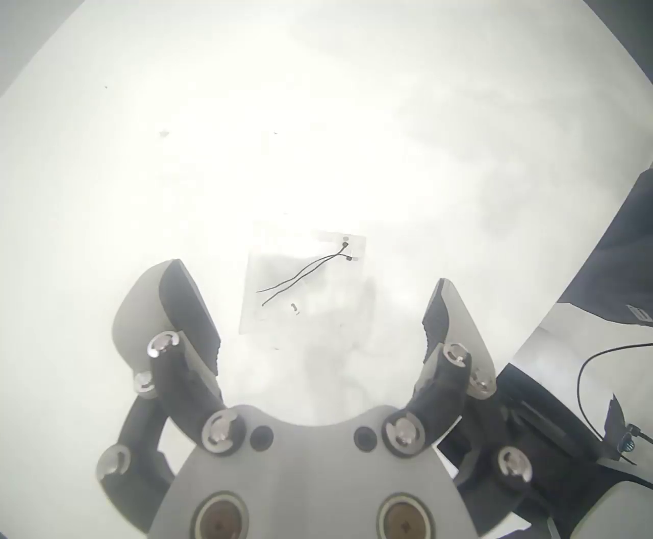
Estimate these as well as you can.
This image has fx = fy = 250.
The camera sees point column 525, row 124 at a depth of 245 mm.
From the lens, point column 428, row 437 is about 63 mm away.
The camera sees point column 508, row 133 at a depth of 245 mm.
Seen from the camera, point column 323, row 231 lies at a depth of 238 mm.
